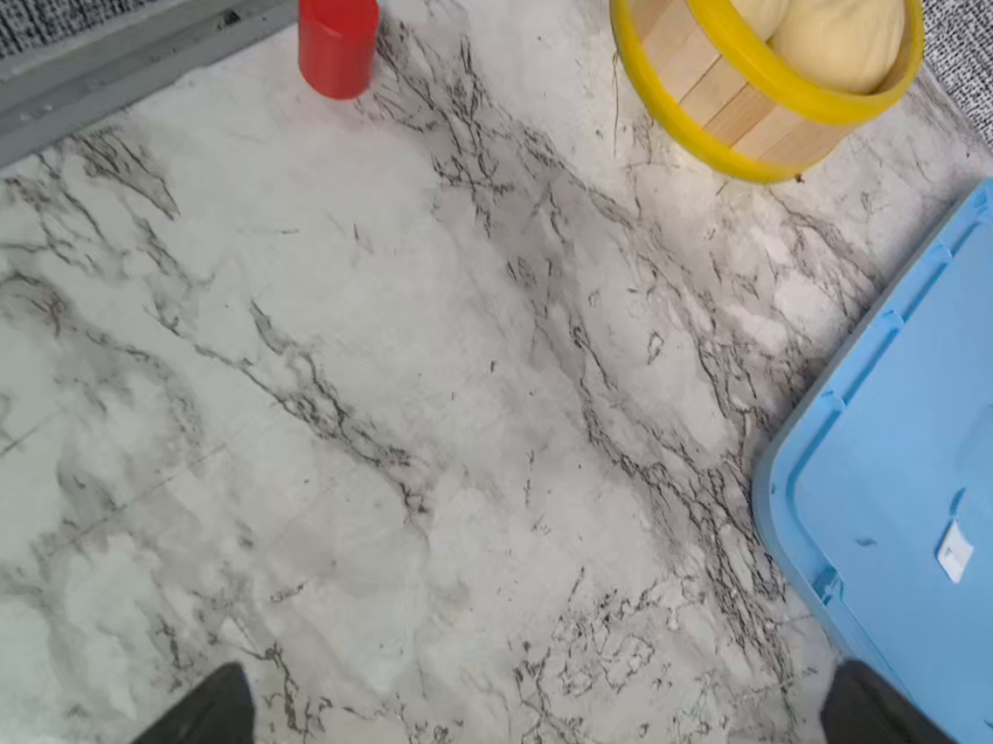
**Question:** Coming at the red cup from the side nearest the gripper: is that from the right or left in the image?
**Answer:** Right

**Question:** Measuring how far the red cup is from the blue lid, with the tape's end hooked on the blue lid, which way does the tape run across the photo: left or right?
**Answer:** Left

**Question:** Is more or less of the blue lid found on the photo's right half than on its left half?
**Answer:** More

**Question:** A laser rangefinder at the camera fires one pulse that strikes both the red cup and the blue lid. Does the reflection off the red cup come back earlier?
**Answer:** Yes

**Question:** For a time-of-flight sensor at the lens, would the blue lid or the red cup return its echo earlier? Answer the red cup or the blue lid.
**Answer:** The red cup

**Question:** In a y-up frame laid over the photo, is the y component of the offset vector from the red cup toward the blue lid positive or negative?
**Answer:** Negative

